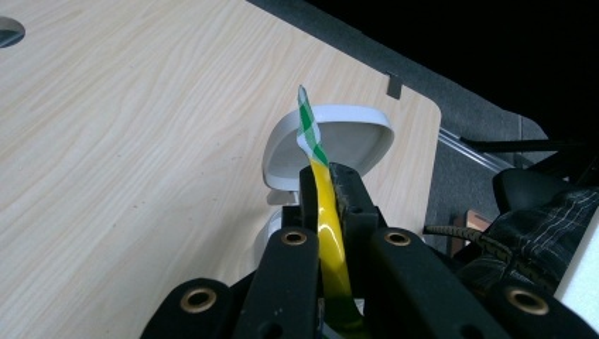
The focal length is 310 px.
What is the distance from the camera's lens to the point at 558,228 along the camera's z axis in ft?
0.87

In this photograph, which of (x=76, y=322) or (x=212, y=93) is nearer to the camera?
(x=76, y=322)

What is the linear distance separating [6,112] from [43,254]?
0.489ft

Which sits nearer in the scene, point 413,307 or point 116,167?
point 413,307

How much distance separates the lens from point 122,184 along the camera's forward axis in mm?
286

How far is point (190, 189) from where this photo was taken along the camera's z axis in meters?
0.30

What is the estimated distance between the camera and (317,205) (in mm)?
88

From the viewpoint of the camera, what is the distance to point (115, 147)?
301 mm

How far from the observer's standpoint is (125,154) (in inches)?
11.82

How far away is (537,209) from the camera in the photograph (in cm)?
29.2

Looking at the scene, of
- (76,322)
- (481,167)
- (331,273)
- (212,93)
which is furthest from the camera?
(481,167)

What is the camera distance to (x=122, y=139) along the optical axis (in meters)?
0.31

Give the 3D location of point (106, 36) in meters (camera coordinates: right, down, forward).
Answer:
(-0.230, -0.159, 0.362)

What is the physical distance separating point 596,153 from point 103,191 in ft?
5.25

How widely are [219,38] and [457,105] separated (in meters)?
1.45

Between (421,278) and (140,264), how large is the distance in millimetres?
263

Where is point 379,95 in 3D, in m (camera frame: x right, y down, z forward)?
(0.117, -0.109, 0.449)
